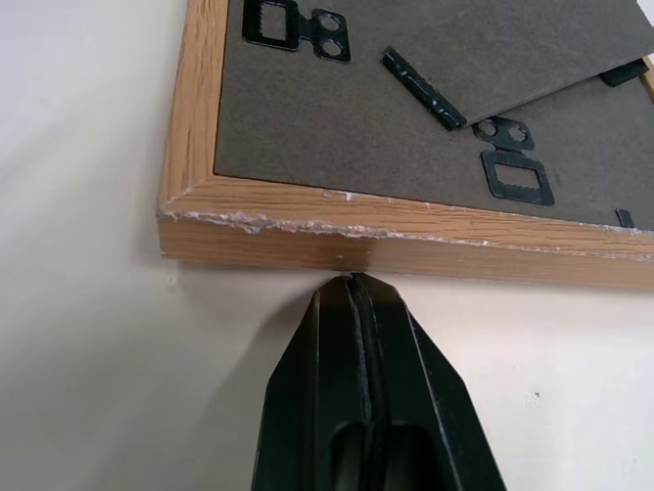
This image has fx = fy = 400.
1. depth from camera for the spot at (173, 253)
80 mm
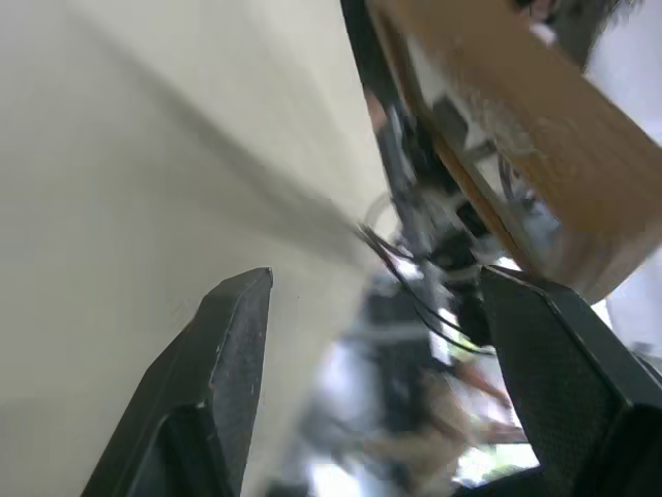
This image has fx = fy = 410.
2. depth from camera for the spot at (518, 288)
80 mm
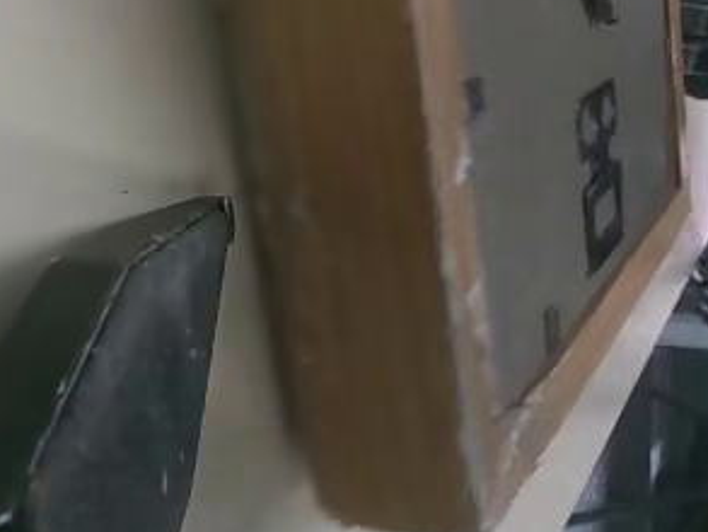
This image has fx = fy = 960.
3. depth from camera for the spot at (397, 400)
103 mm
